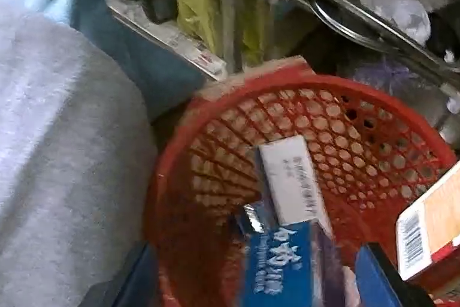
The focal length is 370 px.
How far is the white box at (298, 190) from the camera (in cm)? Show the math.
Physical size ~ 4.2 cm
Opposite edges: (271, 198), (318, 185)
Apparent size = sqrt((318 - 271)**2 + (198 - 185)**2) = 49 px
Distance = focal length * physical size / apparent size = 370 * 4.2 / 49 = 31.7 cm
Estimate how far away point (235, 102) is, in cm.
28.7
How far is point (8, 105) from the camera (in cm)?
20.7
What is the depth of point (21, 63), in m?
0.22
